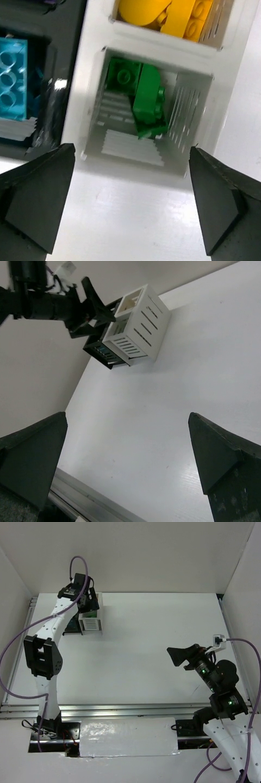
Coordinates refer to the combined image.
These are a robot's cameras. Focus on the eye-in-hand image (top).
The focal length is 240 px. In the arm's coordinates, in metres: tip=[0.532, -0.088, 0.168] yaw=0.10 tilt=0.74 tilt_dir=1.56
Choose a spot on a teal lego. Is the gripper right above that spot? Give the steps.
Teal lego: at (5, 78)
Going straight down, the gripper lands at: (125, 122)
Error right in the image: about -0.096 m
Error up in the image: about 0.046 m
Image right, in the arm's axes = (cos(yaw), sin(yaw)) = (cos(0.10), sin(0.10)) = (0.995, 0.100)
Image up, in the arm's axes = (-sin(yaw), cos(yaw)) = (-0.100, 0.995)
Move = error right * image right + error up * image up = -0.096 * (0.995, 0.100) + 0.046 * (-0.100, 0.995) = (-0.100, 0.036) m
Goal = tip + move = (0.532, -0.088) + (-0.100, 0.036) = (0.432, -0.052) m
Length of the move = sqrt((-0.100)^2 + 0.036^2) = 0.106 m
Lined up (within 0.02 m)? 0.106 >= 0.02, so no
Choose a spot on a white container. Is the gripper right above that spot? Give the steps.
White container: at (165, 44)
Going straight down, the gripper lands at: (125, 122)
Error right in the image: about 0.024 m
Error up in the image: about 0.066 m
Image right, in the arm's axes = (cos(yaw), sin(yaw)) = (cos(0.10), sin(0.10)) = (0.995, 0.100)
Image up, in the arm's axes = (-sin(yaw), cos(yaw)) = (-0.100, 0.995)
Move = error right * image right + error up * image up = 0.024 * (0.995, 0.100) + 0.066 * (-0.100, 0.995) = (0.017, 0.068) m
Goal = tip + move = (0.532, -0.088) + (0.017, 0.068) = (0.549, -0.020) m
Length of the move = sqrt(0.017^2 + 0.068^2) = 0.070 m
Lined up (within 0.02 m)? 0.070 >= 0.02, so no
